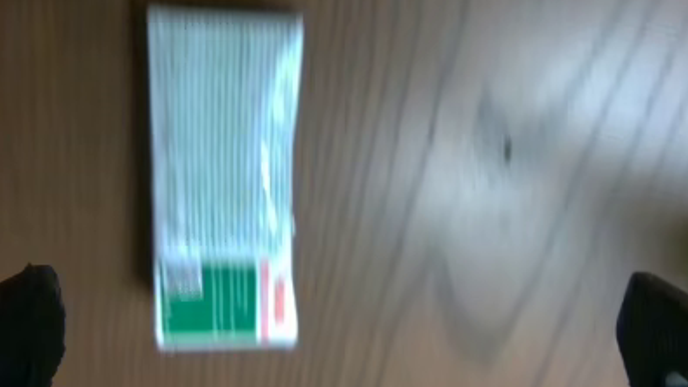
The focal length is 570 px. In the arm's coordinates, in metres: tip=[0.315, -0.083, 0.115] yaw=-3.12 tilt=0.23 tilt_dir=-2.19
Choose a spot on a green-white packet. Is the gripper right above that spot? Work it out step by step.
Green-white packet: pixel (223, 176)
Spot straight below the gripper: (299, 142)
Gap right in the image: about -0.025 m
Gap up in the image: about -0.010 m
Image right, in the arm's axes = (cos(yaw), sin(yaw)) = (cos(-3.12), sin(-3.12)) = (-1.000, -0.022)
Image up, in the arm's axes = (-sin(yaw), cos(yaw)) = (0.022, -1.000)
Move = gap right * image right + gap up * image up = -0.025 * (-1.000, -0.022) + (-0.010) * (0.022, -1.000) = (0.025, 0.011) m
Target = tip + move = (0.315, -0.083) + (0.025, 0.011) = (0.340, -0.072) m
Distance to move = sqrt(0.025^2 + 0.011^2) = 0.027 m
Lined up (within 0.02 m)? 0.027 >= 0.02, so no
